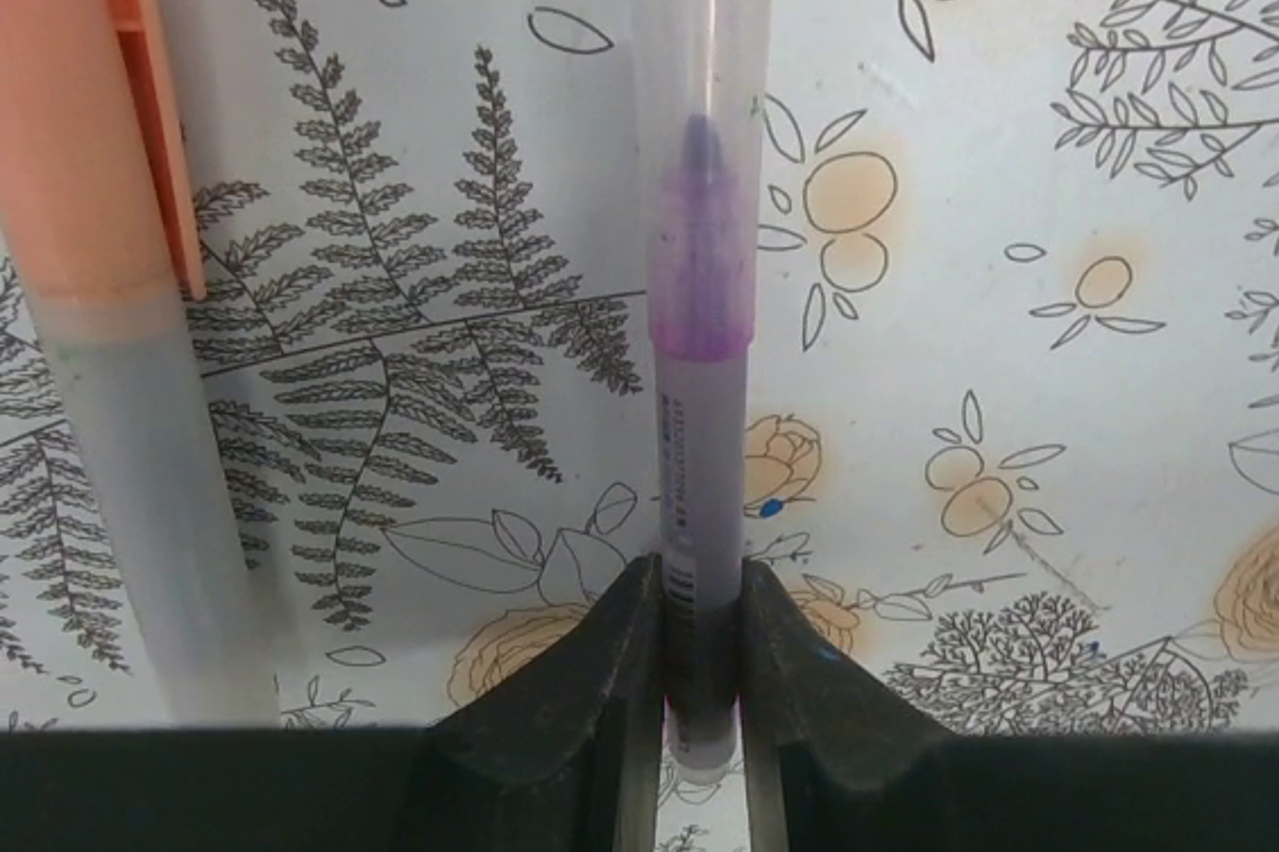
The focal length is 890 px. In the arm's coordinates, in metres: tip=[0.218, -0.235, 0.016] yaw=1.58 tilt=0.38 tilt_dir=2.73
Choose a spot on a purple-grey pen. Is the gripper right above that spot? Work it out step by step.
Purple-grey pen: pixel (697, 12)
Where the gripper would land: (699, 580)
Gap right in the picture: about 0.000 m
Gap up in the picture: about 0.085 m
Picture right, in the arm's axes = (cos(yaw), sin(yaw)) = (cos(1.58), sin(1.58)) = (-0.009, 1.000)
Picture up, in the arm's axes = (-sin(yaw), cos(yaw)) = (-1.000, -0.009)
Move = gap right * picture right + gap up * picture up = 0.000 * (-0.009, 1.000) + 0.085 * (-1.000, -0.009) = (-0.085, -0.001) m
Target = tip + move = (0.218, -0.235) + (-0.085, -0.001) = (0.133, -0.236) m
Length of the move = sqrt((-0.085)^2 + (-0.001)^2) = 0.085 m
Lined up (within 0.02 m)? 0.085 >= 0.02, so no
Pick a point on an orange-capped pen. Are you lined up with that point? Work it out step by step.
Orange-capped pen: pixel (98, 225)
Where the gripper would land: (699, 580)
Gap right in the picture: about -0.064 m
Gap up in the picture: about 0.067 m
Picture right, in the arm's axes = (cos(yaw), sin(yaw)) = (cos(1.58), sin(1.58)) = (-0.009, 1.000)
Picture up, in the arm's axes = (-sin(yaw), cos(yaw)) = (-1.000, -0.009)
Move = gap right * picture right + gap up * picture up = -0.064 * (-0.009, 1.000) + 0.067 * (-1.000, -0.009) = (-0.066, -0.065) m
Target = tip + move = (0.218, -0.235) + (-0.066, -0.065) = (0.152, -0.300) m
Length of the move = sqrt((-0.066)^2 + (-0.065)^2) = 0.093 m
Lined up (within 0.02 m)? 0.093 >= 0.02, so no
